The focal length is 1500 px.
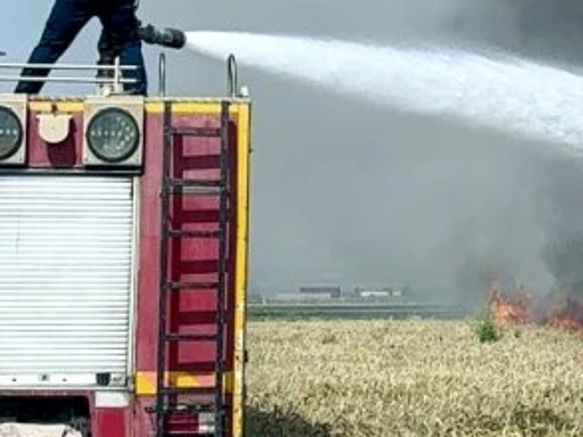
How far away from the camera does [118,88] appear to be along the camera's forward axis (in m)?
11.0

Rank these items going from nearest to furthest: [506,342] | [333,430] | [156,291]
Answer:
1. [156,291]
2. [333,430]
3. [506,342]

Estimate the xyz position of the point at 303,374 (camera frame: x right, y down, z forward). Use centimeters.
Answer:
(18, 241, 2312)

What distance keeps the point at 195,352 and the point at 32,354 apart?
3.62 feet

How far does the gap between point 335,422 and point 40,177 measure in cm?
609

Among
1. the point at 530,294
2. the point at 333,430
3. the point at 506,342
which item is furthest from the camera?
the point at 530,294

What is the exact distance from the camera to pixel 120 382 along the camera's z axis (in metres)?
10.4

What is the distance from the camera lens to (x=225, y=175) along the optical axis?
34.0 feet

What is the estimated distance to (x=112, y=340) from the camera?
1038cm

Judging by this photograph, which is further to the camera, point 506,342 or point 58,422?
point 506,342

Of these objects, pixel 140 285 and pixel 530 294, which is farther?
pixel 530 294

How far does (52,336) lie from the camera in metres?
10.4

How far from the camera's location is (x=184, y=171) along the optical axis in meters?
10.4

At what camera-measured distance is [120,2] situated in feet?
40.2

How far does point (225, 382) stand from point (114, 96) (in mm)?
2143

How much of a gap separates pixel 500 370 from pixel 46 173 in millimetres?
14651

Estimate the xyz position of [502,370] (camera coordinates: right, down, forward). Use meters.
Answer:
(3.39, 2.45, 23.93)

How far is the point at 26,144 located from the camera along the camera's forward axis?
10458mm

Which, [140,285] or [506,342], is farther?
[506,342]

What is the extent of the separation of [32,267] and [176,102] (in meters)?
1.49

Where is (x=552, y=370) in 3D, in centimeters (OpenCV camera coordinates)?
(421, 246, 2397)

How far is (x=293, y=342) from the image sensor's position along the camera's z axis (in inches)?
1397

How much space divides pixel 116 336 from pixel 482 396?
8742 mm
